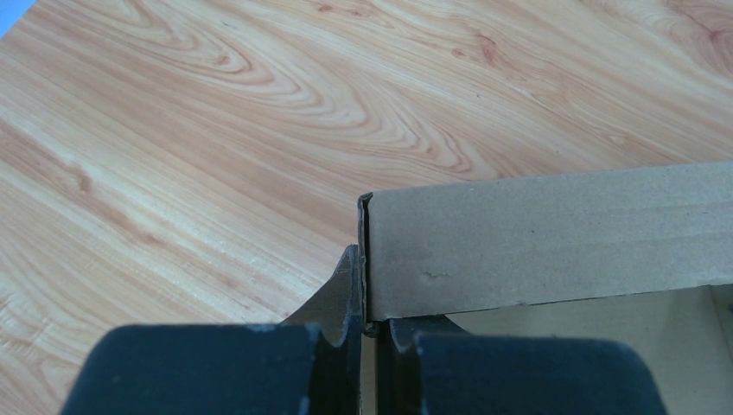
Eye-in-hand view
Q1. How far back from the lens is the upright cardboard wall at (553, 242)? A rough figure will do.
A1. about 3 inches

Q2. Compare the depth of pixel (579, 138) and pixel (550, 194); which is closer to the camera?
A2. pixel (550, 194)

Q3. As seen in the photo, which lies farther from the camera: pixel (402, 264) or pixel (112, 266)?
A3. pixel (112, 266)

